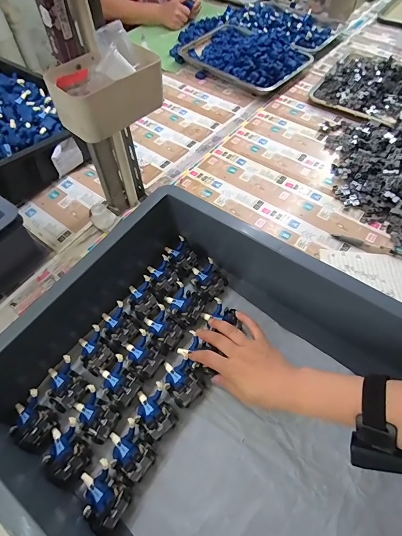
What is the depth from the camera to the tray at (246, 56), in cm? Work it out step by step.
Edge pixels: (180, 51), (313, 60)
True size across the line of sight ≈ 40.2 cm
Size in pixels = √((313 − 180)² + (60 − 51)²) = 133 px
Focal length ≈ 320 px
Distance from the camera = focal length × true size ÷ size in pixels = 320 × 40.2 ÷ 133 = 96.7 cm
